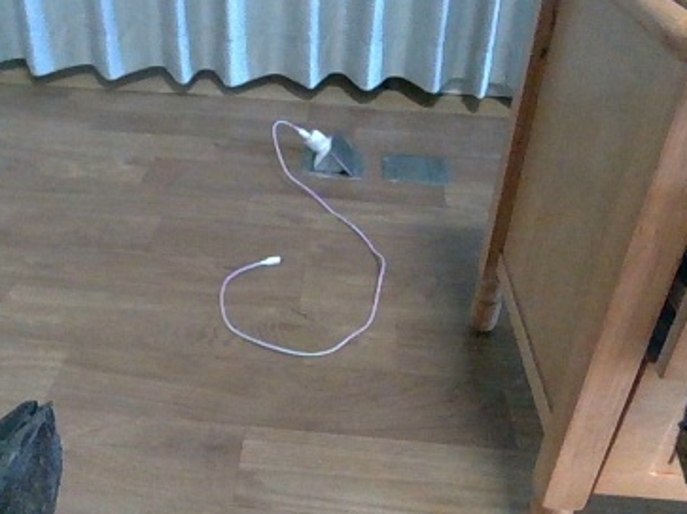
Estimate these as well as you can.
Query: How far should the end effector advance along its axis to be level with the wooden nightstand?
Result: About 36.5 cm
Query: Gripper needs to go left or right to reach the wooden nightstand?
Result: Right
